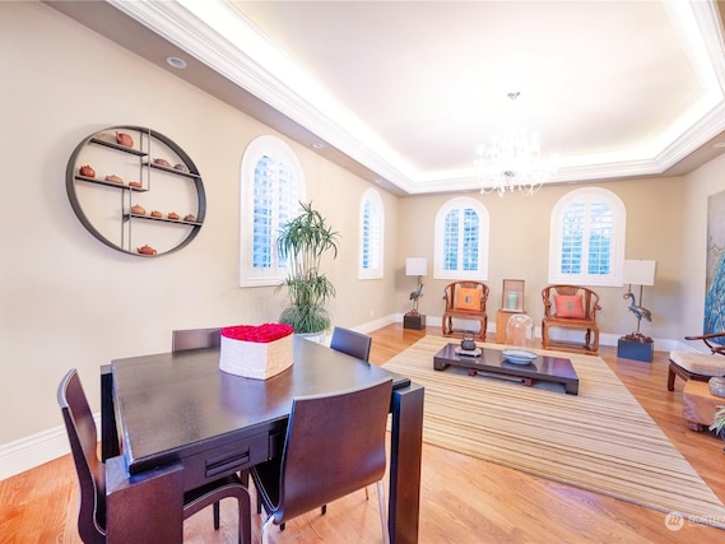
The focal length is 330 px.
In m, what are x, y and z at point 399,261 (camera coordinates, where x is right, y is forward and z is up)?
(0.78, 7.06, 0.22)

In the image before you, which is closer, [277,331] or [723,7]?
[277,331]

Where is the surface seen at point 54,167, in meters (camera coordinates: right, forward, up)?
(-1.91, 1.94, 0.64)

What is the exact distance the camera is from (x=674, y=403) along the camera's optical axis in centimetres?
311

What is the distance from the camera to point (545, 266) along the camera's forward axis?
231 inches

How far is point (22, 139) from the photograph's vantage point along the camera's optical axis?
1.81 m

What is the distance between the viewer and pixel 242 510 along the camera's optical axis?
3.61 feet

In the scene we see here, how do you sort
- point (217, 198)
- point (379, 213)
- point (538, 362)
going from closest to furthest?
point (217, 198) → point (538, 362) → point (379, 213)

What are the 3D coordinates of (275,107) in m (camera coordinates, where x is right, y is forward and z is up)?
(-0.82, 3.03, 1.54)

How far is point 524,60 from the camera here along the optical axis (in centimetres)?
288

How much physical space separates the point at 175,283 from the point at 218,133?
1430 millimetres

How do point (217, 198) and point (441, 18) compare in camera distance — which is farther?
point (217, 198)

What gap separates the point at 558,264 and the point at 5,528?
6.80 meters

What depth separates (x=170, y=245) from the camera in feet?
8.53

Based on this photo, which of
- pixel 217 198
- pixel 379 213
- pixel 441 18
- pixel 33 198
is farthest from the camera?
pixel 379 213

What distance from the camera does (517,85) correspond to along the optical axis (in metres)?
3.28

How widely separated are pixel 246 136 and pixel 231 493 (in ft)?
10.2

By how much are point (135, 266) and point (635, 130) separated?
5827 millimetres

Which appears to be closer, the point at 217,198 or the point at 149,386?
the point at 149,386

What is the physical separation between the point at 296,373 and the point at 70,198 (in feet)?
6.16

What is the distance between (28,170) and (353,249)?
3917mm

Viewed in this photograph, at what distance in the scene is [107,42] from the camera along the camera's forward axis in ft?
7.12

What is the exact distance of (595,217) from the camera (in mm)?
5584
